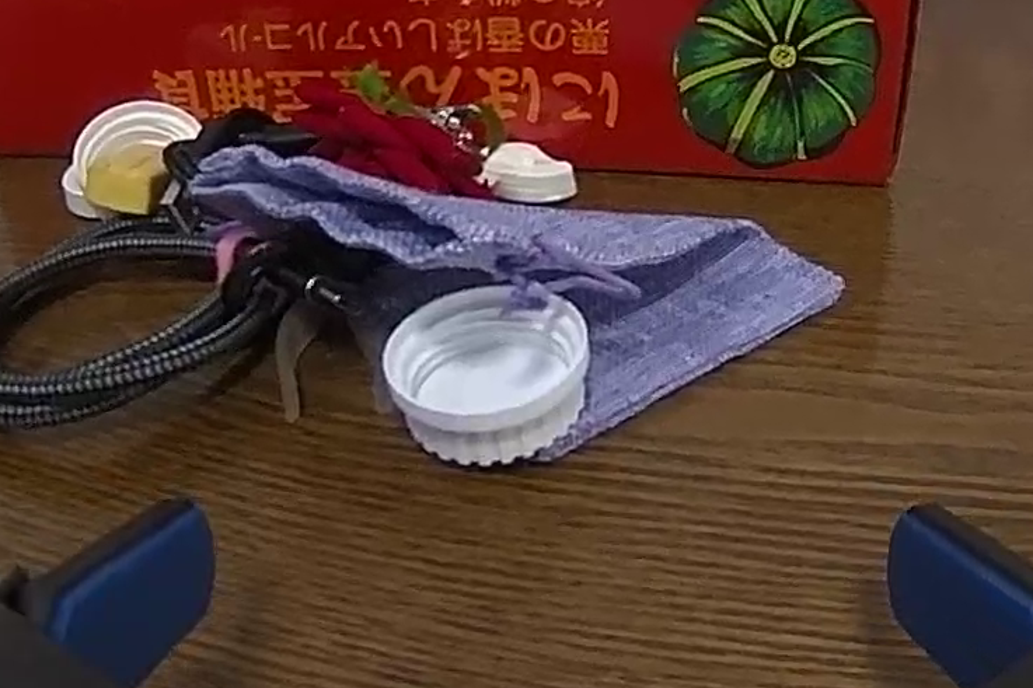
Suppose you stand behind the camera facing the same way. Which shoulder, left or right, is the purple cloth pouch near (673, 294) farther from?
left
Sweeping your eyes right to left across the picture, which one do you see second, the white jar lid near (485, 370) or the purple cloth pouch?
the white jar lid
